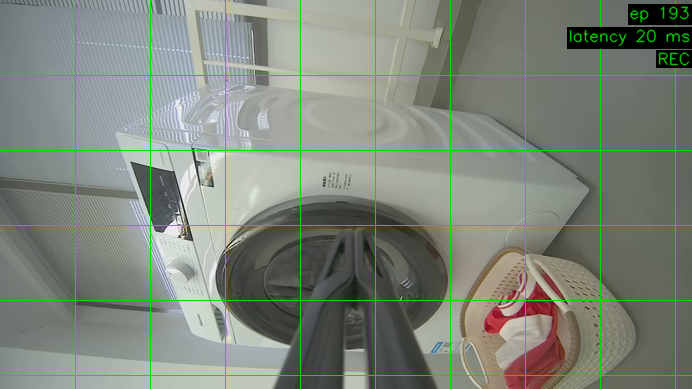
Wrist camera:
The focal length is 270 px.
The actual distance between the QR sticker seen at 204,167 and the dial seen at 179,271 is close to 10.7 inches.
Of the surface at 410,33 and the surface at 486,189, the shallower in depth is the surface at 486,189.
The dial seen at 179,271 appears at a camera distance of 22.5 inches.
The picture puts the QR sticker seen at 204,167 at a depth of 17.3 inches.
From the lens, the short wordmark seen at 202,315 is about 26.6 inches away.
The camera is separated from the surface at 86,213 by 62.3 inches.
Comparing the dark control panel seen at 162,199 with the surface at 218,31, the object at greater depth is the surface at 218,31.
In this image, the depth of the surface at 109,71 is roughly 46.5 inches.
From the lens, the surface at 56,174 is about 56.7 inches away.
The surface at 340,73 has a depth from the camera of 48.5 inches.
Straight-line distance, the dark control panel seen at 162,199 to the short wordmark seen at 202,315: 13.6 inches.
